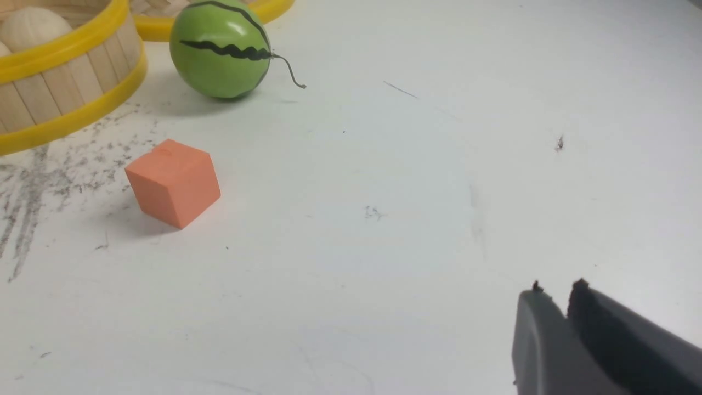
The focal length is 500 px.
Which of these is closer to the viewer: the basket at 69,78 or the small orange cube? Answer in a sentence. Answer: When the basket at 69,78 and the small orange cube are compared by distance to the camera, the closer is the small orange cube.
I'm about to grab the small orange cube. How wide is it? Answer in a sentence. Answer: The real-world width of the small orange cube is close to 5 cm.
